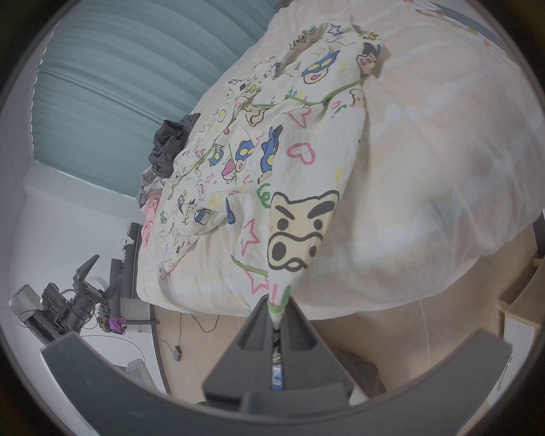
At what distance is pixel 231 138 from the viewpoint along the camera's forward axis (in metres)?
0.21

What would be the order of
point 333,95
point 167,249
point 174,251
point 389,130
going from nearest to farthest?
1. point 389,130
2. point 333,95
3. point 174,251
4. point 167,249

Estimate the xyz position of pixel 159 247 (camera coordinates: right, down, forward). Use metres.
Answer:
(-0.379, 0.097, 0.415)

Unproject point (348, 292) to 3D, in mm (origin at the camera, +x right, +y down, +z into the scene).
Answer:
(53, 52, 89)

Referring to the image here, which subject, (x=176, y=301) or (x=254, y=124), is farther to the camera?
(x=176, y=301)

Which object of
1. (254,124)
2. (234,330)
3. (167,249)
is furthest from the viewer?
(234,330)

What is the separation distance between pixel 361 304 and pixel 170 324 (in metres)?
1.91

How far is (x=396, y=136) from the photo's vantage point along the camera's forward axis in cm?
7.7

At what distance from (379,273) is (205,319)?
1185 mm

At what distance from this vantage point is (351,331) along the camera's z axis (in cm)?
37.8

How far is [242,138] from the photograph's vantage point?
194mm

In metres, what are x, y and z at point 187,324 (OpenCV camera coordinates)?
(-0.724, 0.906, 0.976)

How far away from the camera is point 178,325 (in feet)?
3.47

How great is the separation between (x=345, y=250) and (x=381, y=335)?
1.666ft

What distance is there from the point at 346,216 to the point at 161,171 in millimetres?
753

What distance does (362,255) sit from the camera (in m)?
0.08

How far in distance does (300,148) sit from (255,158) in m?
0.07

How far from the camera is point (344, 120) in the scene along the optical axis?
0.284 ft

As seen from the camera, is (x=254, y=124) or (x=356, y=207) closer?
(x=356, y=207)

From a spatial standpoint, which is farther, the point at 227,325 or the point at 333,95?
the point at 227,325

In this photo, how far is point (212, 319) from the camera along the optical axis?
82.4cm

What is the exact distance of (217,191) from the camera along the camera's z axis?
0.20 metres
